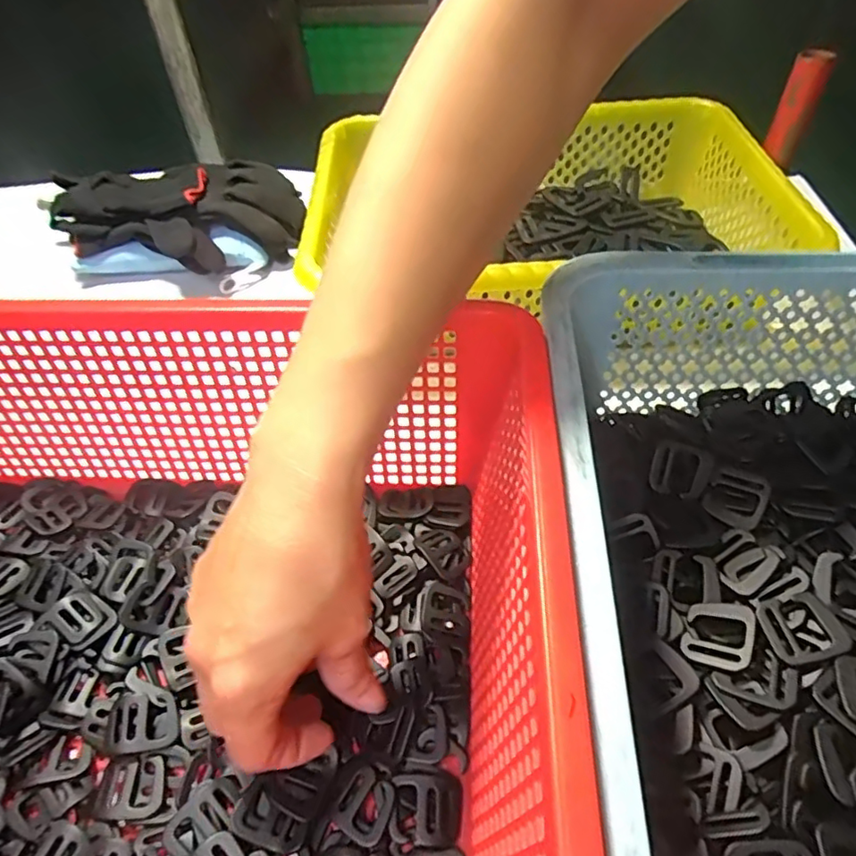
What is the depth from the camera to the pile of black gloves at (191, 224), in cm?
53.2
